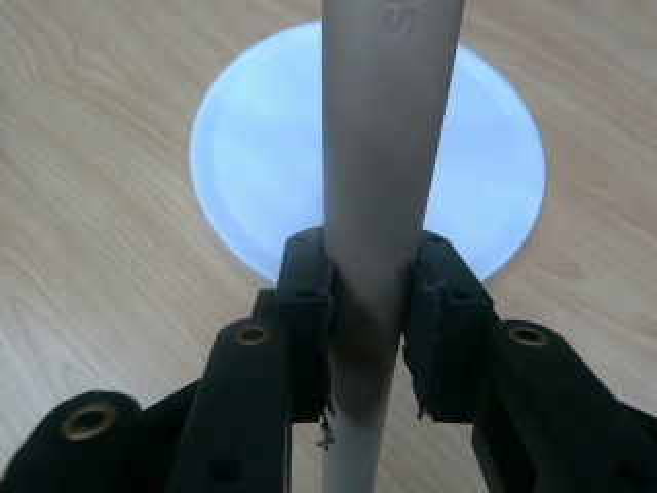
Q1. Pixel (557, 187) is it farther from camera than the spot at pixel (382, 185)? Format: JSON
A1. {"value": true}

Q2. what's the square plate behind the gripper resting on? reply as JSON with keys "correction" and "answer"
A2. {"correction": "the plate is round, not square", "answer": "a light wood-grain surface"}

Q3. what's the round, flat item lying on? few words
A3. a light wood-look surface

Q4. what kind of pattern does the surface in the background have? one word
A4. woodgrain

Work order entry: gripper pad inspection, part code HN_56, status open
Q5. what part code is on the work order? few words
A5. part code HN_56

